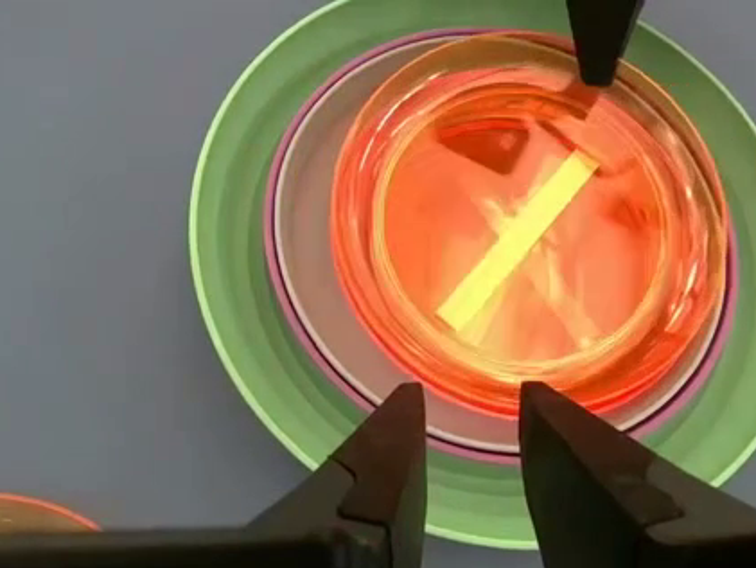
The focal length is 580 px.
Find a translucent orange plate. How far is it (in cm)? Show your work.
Location: (615, 256)
Opposite edges: (333, 224), (726, 224)
Size in the image = 726 − 333 = 393 px
True size ≈ 17.8 cm
Depth = focal length × true size / size in the image = 580 × 17.8 / 393 = 26.3 cm
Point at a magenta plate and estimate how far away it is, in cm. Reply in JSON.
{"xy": [309, 342], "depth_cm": 22.0}
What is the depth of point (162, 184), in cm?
27.3
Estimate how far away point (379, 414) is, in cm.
9.0
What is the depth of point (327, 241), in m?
0.239
